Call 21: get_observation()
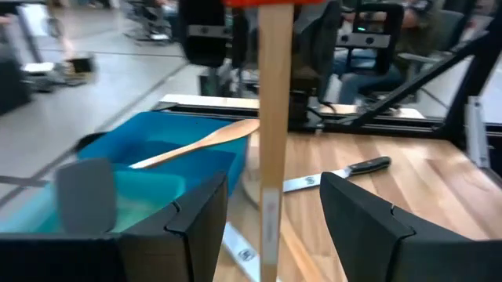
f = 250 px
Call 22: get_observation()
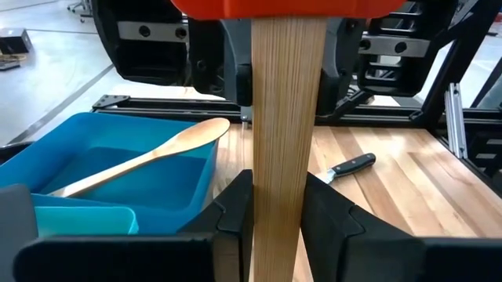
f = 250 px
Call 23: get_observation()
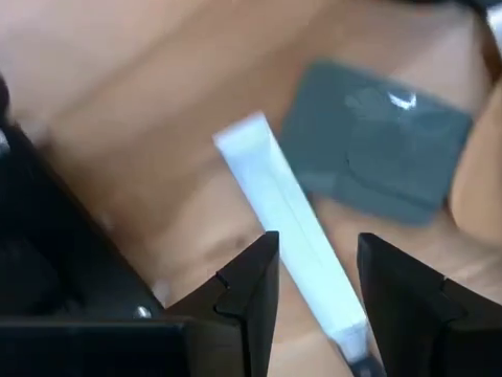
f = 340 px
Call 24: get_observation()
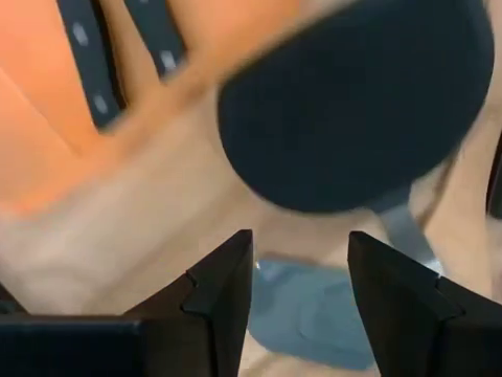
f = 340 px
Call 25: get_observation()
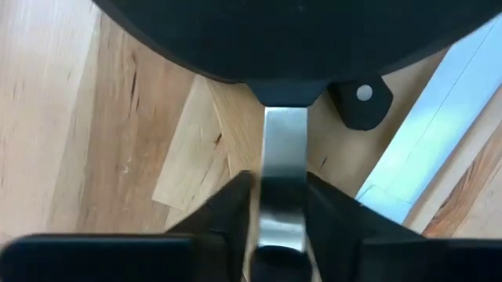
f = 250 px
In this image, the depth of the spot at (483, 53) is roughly 0.3 ft.
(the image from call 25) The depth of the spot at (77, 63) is 0.3 ft.
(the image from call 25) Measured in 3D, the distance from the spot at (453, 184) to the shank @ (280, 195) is 0.3 ft.
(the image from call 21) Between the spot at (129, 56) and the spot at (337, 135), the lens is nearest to the spot at (337, 135).
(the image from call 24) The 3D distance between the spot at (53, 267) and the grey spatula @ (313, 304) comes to 0.6 ft.
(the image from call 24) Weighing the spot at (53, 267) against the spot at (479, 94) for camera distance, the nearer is the spot at (479, 94).
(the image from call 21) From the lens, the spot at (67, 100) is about 10.0 ft away.
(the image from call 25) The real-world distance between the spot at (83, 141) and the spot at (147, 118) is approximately 0.1 ft.
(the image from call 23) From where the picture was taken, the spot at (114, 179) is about 0.6 ft away.
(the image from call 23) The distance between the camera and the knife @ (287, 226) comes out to 0.6 ft.
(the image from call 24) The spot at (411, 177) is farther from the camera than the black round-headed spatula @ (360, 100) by 0.1 ft.
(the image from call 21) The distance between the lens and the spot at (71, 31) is 14.1 ft.
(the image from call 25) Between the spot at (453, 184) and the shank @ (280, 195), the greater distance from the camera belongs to the spot at (453, 184).
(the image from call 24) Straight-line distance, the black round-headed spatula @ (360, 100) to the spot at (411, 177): 0.2 ft.
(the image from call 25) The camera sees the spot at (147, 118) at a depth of 0.4 ft.
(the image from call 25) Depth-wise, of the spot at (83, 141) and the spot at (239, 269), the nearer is the spot at (239, 269).
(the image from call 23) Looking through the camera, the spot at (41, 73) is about 0.6 ft away.
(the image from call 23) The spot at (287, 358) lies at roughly 0.7 ft from the camera.
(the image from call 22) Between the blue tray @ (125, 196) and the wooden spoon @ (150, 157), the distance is 0.2 ft.
